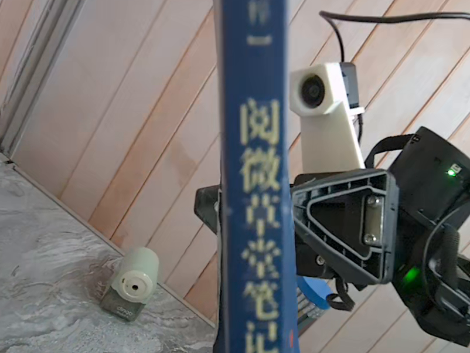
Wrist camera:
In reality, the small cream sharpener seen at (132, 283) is 5.9 centimetres wide.
